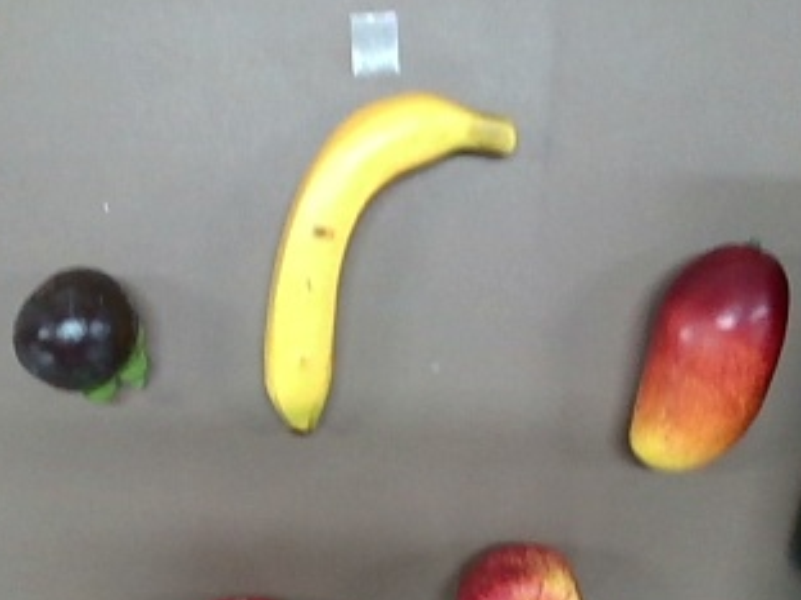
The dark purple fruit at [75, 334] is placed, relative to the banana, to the left in this shot.
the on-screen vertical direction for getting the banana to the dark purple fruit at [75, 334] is down
